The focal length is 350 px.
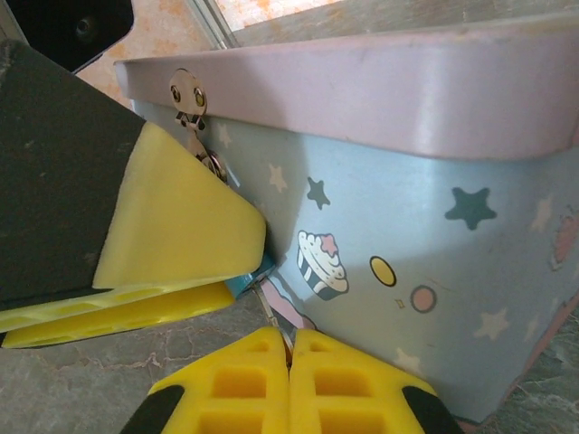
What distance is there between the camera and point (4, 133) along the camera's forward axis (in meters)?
0.07

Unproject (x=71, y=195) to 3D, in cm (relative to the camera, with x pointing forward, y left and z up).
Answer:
(6.5, 4.1, 0.3)

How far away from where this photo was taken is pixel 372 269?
68 mm

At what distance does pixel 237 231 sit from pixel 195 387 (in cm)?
3.4

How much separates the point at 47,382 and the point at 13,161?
22.8 cm

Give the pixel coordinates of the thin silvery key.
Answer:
[270,307]

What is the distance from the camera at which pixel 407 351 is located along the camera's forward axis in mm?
68

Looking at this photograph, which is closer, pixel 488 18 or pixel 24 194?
pixel 24 194

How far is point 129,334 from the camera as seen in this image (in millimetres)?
221

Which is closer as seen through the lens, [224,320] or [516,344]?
[516,344]

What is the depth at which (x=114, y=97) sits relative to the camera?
624 mm

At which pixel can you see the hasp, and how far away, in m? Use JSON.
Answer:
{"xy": [187, 95], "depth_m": 0.097}

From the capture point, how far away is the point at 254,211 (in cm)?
8.9

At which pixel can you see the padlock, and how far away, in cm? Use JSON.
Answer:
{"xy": [247, 283], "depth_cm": 9.2}

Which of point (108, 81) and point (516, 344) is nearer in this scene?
point (516, 344)

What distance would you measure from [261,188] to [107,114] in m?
0.04

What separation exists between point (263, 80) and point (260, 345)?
5.8 centimetres

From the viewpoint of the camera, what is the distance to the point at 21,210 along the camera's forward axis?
6.1cm

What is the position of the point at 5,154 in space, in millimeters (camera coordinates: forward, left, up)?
(64, 53, 11)

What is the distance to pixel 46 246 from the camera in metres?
0.06
